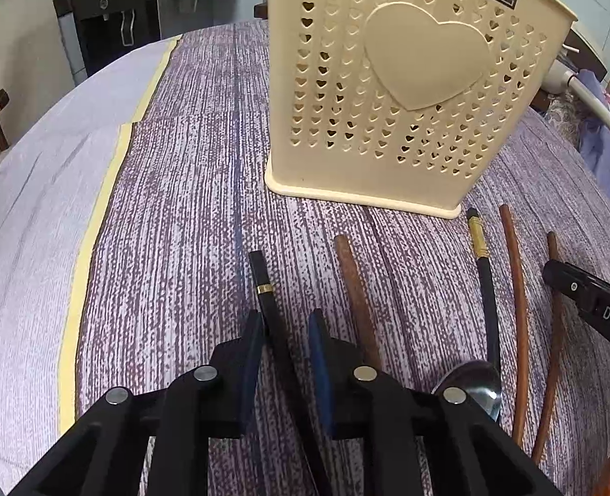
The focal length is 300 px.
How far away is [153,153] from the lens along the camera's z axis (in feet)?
0.599

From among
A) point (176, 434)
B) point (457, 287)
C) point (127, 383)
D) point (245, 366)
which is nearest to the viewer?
point (176, 434)

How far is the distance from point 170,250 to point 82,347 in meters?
0.070

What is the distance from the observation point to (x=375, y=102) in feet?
0.388

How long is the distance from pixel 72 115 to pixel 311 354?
0.310 metres

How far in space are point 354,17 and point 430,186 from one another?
0.105 meters

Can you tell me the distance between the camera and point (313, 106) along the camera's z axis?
0.123m

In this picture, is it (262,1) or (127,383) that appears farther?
(262,1)

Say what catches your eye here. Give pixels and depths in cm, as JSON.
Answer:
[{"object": "black chopstick", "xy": [261, 286], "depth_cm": 13.6}]

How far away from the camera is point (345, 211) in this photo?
16.8cm

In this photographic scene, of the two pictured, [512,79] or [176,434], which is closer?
[176,434]

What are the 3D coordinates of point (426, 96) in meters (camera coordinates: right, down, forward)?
(0.055, -0.066, 0.110)

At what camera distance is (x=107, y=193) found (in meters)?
0.158

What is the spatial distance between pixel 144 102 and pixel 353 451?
0.986 feet

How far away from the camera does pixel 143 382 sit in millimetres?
104

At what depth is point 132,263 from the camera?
13.5 cm

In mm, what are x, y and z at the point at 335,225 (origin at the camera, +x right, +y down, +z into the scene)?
(17, -13, 162)

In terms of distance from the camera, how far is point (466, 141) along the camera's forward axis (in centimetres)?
12.9
